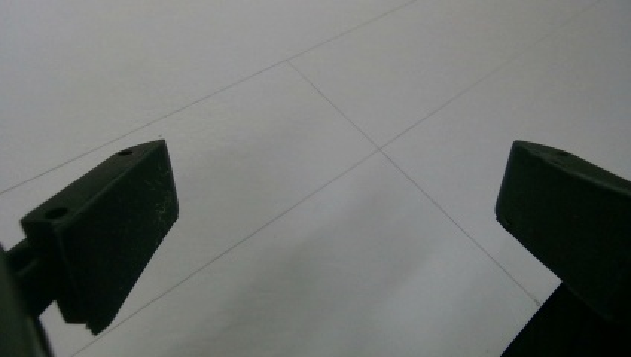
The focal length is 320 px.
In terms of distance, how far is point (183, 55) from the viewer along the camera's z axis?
218mm

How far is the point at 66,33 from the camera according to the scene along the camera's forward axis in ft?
0.729

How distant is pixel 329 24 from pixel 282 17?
0.037 meters

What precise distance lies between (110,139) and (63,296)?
0.489 feet

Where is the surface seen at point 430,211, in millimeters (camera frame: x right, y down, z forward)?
(62, 18, 169)

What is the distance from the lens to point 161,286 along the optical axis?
142mm

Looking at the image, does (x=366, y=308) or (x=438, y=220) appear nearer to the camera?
(x=366, y=308)

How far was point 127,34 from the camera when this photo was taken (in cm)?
22.5

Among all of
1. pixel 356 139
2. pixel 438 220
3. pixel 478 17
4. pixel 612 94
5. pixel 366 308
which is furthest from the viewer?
pixel 478 17

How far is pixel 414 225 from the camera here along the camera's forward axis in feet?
0.542

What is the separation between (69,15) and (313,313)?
0.267 meters

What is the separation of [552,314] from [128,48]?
11.42 inches

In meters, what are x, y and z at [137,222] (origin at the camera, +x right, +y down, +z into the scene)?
(-0.040, 0.010, 0.073)

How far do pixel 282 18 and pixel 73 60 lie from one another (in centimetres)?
14.5

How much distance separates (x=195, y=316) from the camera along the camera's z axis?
0.137 m

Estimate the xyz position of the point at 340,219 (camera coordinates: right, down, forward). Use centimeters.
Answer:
(1.3, 2.1, 16.4)

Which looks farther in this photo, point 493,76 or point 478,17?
point 478,17

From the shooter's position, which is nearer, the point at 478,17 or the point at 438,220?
the point at 438,220

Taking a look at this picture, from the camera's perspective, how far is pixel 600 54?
24.1 cm

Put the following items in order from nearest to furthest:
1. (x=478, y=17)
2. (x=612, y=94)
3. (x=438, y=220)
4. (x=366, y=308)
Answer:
(x=366, y=308) < (x=438, y=220) < (x=612, y=94) < (x=478, y=17)

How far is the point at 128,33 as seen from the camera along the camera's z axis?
0.227 m

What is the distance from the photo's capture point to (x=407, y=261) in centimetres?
15.5

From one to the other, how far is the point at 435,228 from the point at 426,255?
0.052ft
